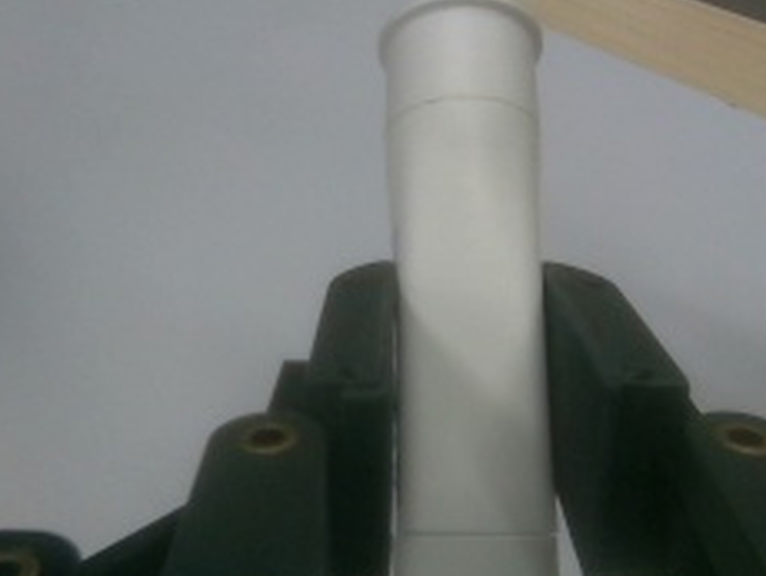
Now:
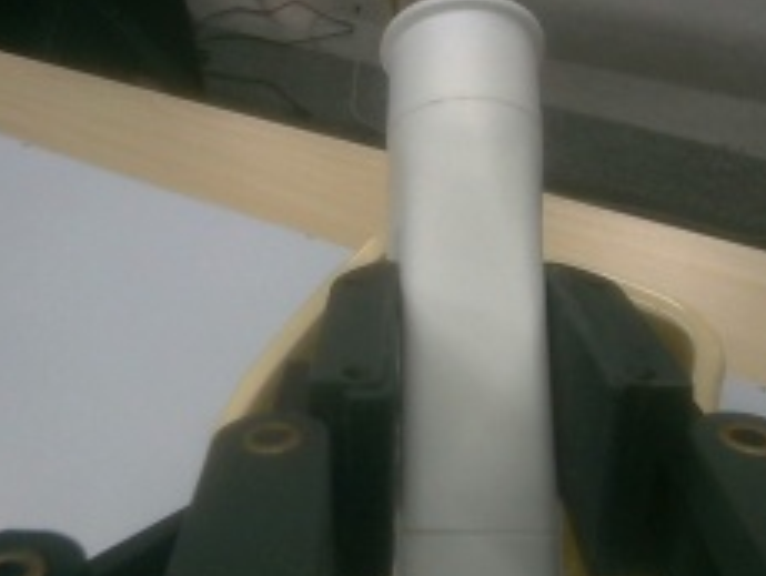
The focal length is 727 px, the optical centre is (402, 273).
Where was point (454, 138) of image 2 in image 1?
moved
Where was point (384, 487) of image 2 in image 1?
on the gripper
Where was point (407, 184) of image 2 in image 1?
moved
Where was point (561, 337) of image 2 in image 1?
on the gripper
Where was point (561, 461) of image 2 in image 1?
on the gripper
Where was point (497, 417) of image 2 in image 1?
moved
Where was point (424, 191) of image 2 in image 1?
moved
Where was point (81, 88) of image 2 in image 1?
out of view
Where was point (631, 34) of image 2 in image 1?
out of view
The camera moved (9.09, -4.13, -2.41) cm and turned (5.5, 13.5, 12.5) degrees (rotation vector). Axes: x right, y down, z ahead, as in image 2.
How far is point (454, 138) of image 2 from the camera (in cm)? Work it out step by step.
Same point in image 1: it moved, so can't triangulate
Depth ≈ 11.1 cm
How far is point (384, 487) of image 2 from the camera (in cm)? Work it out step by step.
Same point in image 1: it moves with the camera, so can't triangulate
Depth ≈ 7.7 cm
